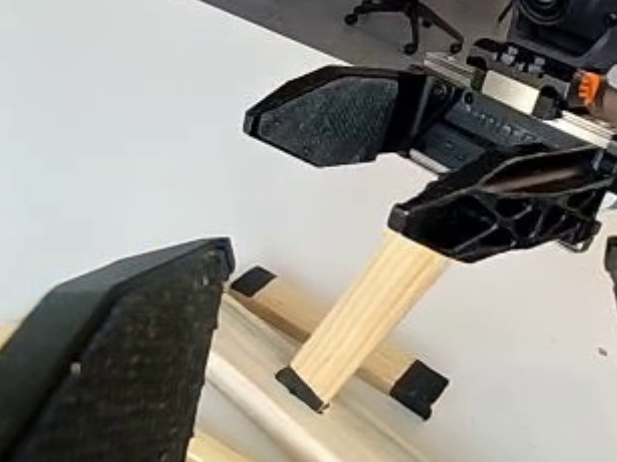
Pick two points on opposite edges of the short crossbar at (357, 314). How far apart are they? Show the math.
Real size ~ 2.6 cm
Edge pixels: (338, 299), (386, 338)
Size in the image = sqrt((386 - 338)**2 + (338 - 299)**2) = 62 px
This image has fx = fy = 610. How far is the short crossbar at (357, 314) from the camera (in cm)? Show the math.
Depth = focal length * real size / size in the image = 610 * 2.6 / 62 = 25.6 cm
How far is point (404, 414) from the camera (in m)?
0.316
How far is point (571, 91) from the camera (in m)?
0.203
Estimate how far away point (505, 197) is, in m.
0.169
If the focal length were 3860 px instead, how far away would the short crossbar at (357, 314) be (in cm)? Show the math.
Depth = focal length * real size / size in the image = 3860 * 2.6 / 62 = 161.9 cm
